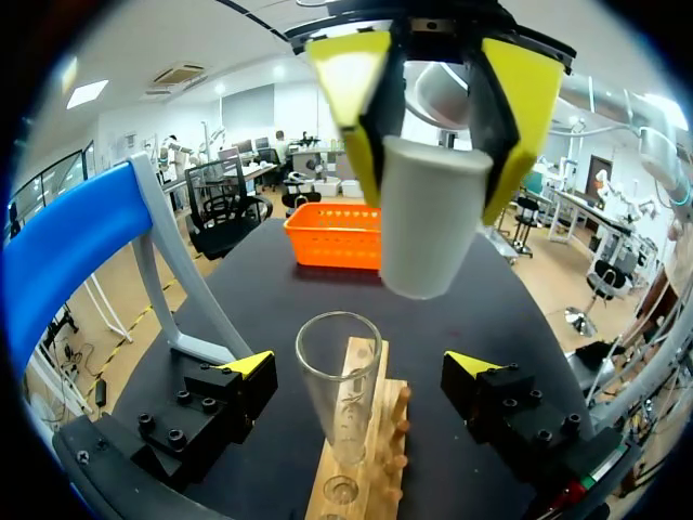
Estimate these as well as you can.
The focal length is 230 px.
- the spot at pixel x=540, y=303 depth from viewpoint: 1.47 m.
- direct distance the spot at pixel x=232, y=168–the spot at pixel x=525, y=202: 2.97 m.
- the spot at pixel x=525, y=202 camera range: 2.04 m.
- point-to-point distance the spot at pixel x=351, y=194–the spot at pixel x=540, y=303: 3.00 m.
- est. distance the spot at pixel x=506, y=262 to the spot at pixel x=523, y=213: 2.25 m.
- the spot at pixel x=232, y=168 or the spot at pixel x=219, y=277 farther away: The spot at pixel x=232, y=168.
